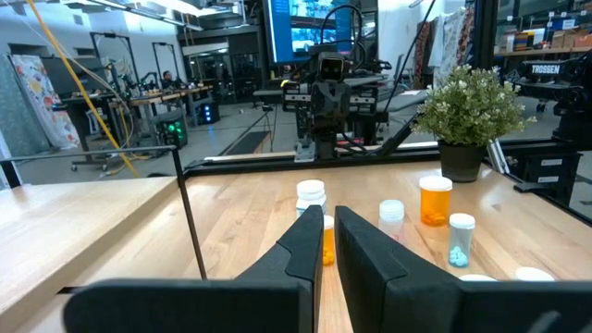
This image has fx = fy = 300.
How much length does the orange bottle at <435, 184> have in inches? Around 2.9 inches, longest side.
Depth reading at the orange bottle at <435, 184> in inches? Approximately 17.3 inches.
